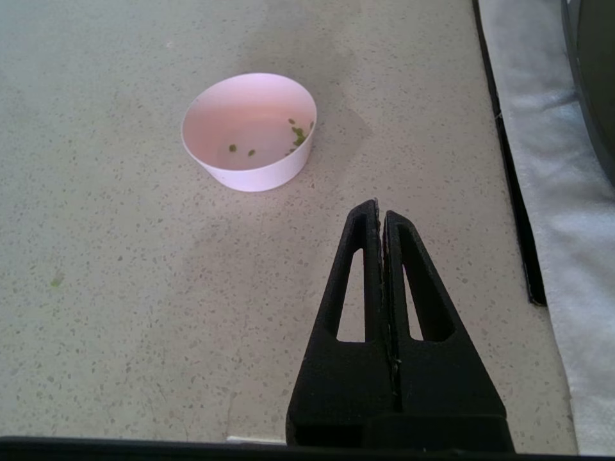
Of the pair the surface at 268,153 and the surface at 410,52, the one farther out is the surface at 410,52.
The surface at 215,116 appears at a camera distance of 40.1 centimeters.
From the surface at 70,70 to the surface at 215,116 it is 21.9 centimeters.
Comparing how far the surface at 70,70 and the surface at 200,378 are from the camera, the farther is the surface at 70,70.
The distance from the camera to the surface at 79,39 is 52.6 centimeters.
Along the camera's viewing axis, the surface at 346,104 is 43.4 centimeters out.
